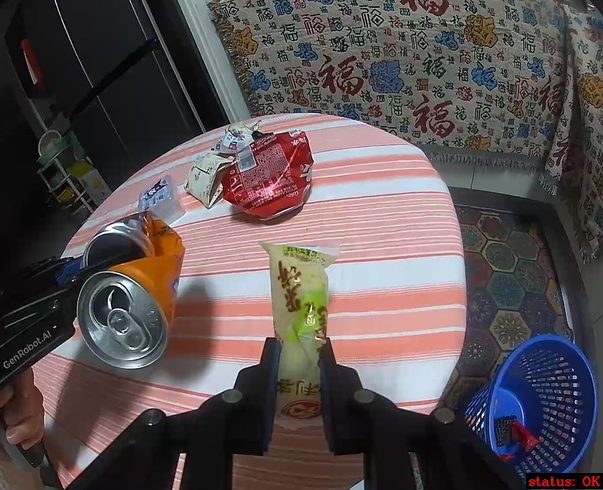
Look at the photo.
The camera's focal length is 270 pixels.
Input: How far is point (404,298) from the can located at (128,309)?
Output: approximately 17.4 cm
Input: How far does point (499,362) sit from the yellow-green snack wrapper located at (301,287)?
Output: approximately 66.1 cm
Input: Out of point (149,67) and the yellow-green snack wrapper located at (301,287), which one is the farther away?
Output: point (149,67)
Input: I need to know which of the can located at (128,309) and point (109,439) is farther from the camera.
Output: point (109,439)
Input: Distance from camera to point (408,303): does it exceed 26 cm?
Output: nope
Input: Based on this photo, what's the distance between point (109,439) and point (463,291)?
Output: approximately 31.8 cm
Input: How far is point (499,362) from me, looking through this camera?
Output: approximately 47.3 cm
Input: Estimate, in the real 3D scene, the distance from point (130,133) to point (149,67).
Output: approximately 35.3 cm
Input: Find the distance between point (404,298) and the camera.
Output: approximately 17.8 cm
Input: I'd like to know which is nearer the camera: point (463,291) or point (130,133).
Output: point (463,291)
